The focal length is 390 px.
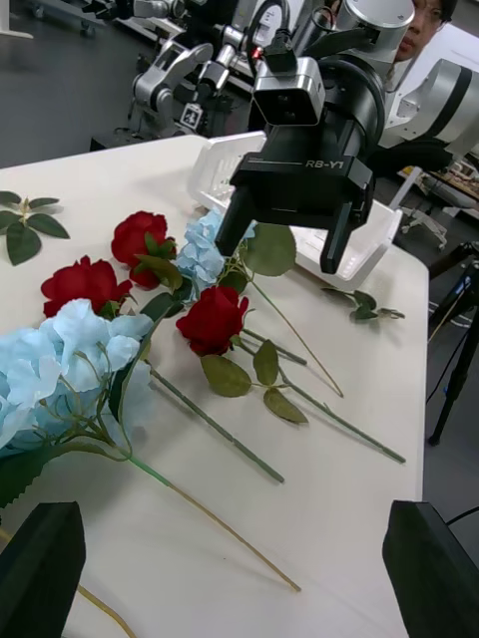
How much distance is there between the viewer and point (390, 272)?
34.36 inches

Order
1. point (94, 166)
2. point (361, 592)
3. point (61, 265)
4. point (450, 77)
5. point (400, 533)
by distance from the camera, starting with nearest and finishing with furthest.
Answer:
point (400, 533)
point (361, 592)
point (450, 77)
point (61, 265)
point (94, 166)

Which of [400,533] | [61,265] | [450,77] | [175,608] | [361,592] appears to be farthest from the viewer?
[61,265]

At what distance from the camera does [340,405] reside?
1.612 feet

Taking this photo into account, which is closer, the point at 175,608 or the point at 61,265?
the point at 175,608

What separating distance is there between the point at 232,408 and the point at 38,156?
262.3cm

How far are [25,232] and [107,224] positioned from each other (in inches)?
4.88

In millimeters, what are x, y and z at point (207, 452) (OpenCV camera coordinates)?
(-29, 127, 372)

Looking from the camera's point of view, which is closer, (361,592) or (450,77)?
(361,592)

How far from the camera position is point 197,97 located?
189.5 cm

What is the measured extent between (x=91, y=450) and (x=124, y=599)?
4.06 inches

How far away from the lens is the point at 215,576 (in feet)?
0.973

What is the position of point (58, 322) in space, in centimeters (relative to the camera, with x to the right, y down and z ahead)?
(-12.2, 0.2, 26.7)

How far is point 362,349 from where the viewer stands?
60.1cm

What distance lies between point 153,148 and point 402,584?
3.103 feet

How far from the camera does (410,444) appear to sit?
486mm

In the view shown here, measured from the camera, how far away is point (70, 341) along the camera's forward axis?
10.56 inches

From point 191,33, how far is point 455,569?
7.850 ft

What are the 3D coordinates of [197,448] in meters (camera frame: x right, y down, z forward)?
(-0.038, 0.123, 0.371)

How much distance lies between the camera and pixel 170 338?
1.527 ft

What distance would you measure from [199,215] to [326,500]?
53.0 centimetres

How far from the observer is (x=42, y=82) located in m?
3.372
